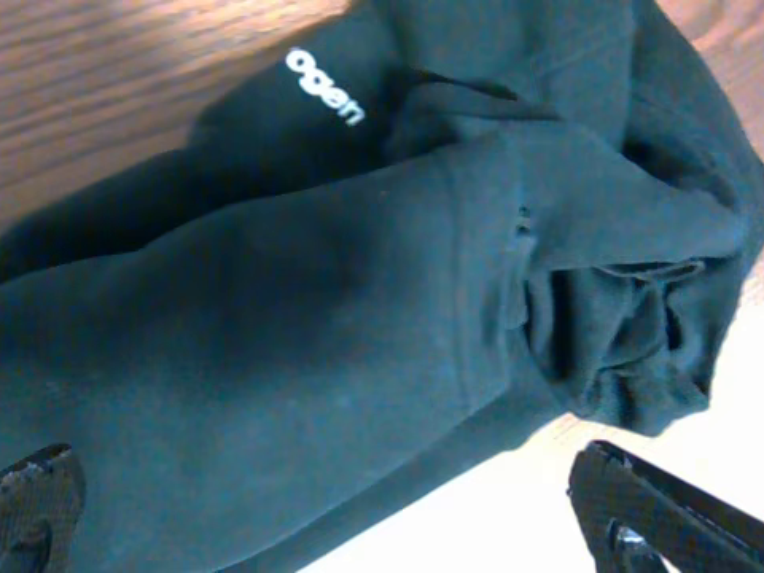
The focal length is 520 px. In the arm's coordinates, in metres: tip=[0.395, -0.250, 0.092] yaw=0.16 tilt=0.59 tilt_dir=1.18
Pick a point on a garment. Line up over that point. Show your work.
Garment: pixel (427, 260)
Spot straight below the gripper: (267, 416)
Error right in the image ≈ 0.048 m
Error up in the image ≈ 0.045 m
Image right, in the arm's axes = (cos(yaw), sin(yaw)) = (cos(0.16), sin(0.16)) = (0.987, 0.159)
Image up, in the arm's axes = (-sin(yaw), cos(yaw)) = (-0.159, 0.987)
Move = error right · image right + error up · image up = 0.048 · (0.987, 0.159) + 0.045 · (-0.159, 0.987) = (0.040, 0.052) m
Goal = tip + move = (0.395, -0.250) + (0.040, 0.052) = (0.435, -0.198) m
Distance to move = √(0.040² + 0.052²) = 0.066 m
Lined up before moving (within 0.02 m)? 0.066 ≥ 0.02, so no
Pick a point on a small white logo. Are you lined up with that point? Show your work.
Small white logo: pixel (317, 85)
Spot straight below the gripper: (267, 416)
Error right in the image ≈ 0.024 m
Error up in the image ≈ 0.109 m
Image right, in the arm's axes = (cos(yaw), sin(yaw)) = (cos(0.16), sin(0.16)) = (0.987, 0.159)
Image up, in the arm's axes = (-sin(yaw), cos(yaw)) = (-0.159, 0.987)
Move = error right · image right + error up · image up = 0.024 · (0.987, 0.159) + 0.109 · (-0.159, 0.987) = (0.006, 0.111) m
Goal = tip + move = (0.395, -0.250) + (0.006, 0.111) = (0.401, -0.139) m
Distance to move = √(0.006² + 0.111²) = 0.111 m
Lined up (within 0.02 m)? 0.111 ≥ 0.02, so no
